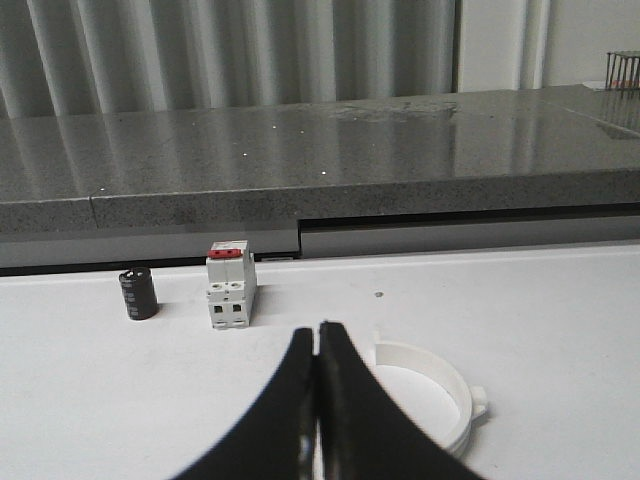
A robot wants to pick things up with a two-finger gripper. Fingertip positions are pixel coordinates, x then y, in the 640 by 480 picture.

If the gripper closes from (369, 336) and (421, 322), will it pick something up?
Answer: No

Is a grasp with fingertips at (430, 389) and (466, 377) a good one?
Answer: Yes

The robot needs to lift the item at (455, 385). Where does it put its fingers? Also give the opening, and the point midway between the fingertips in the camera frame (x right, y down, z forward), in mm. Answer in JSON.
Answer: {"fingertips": [[426, 390], [473, 380]], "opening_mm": 39, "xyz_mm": [103, 121, 382]}

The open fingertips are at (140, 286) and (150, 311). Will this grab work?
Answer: Yes

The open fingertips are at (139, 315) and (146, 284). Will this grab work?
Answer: Yes

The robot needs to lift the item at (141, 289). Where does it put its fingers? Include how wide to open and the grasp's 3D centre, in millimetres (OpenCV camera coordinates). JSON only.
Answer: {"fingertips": [[115, 306], [164, 292]], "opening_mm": 48, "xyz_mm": [-181, 73, 507]}

